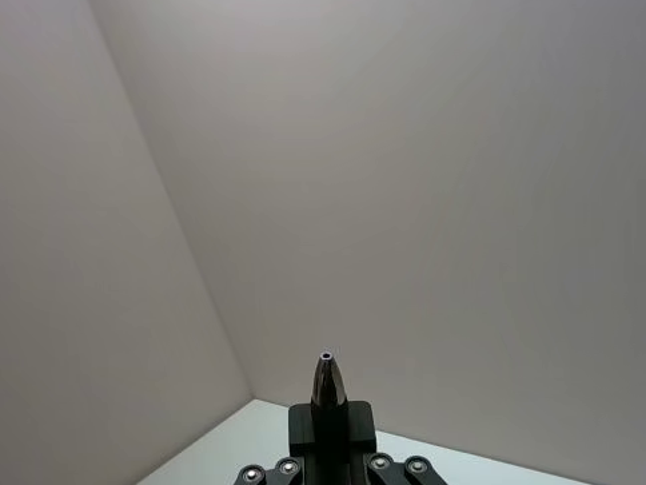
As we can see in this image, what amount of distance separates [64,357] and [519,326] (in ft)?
1.92

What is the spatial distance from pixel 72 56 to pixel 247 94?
0.29m

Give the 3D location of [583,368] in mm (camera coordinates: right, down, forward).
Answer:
(240, 116, 476)

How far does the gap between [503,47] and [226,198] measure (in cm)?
42.6

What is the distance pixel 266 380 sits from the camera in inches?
34.15

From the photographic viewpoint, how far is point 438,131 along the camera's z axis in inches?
18.68

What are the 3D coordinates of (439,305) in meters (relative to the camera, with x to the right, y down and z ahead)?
(0.124, 0.067, 0.557)

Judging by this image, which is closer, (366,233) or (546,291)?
(546,291)

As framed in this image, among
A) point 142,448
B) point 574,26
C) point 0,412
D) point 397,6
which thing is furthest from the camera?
point 142,448

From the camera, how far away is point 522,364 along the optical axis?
20.44 inches

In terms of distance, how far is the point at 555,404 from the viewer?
51.3cm

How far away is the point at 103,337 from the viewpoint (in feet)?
2.45

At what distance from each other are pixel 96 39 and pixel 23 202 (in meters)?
0.25

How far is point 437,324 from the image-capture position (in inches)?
22.47

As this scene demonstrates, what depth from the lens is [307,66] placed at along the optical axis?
53.9 cm

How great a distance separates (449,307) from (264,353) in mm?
377

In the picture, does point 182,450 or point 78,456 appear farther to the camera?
point 182,450

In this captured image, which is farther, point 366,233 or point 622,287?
point 366,233

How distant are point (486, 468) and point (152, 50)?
0.66 meters

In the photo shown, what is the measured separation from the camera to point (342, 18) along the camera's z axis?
1.607 ft

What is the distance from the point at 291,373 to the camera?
2.647 ft

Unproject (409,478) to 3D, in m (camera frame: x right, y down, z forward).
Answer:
(0.021, 0.057, 0.124)

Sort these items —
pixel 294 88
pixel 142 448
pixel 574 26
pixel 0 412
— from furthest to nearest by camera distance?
pixel 142 448 → pixel 0 412 → pixel 294 88 → pixel 574 26
